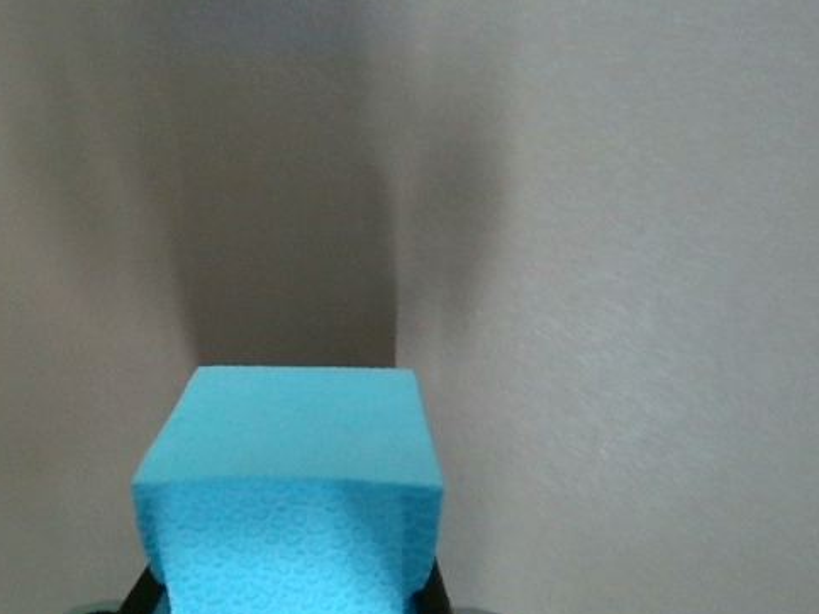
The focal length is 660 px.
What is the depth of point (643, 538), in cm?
20.8
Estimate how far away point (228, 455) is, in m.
0.129
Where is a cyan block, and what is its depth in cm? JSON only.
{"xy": [290, 487], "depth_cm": 12.2}
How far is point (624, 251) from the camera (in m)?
0.180
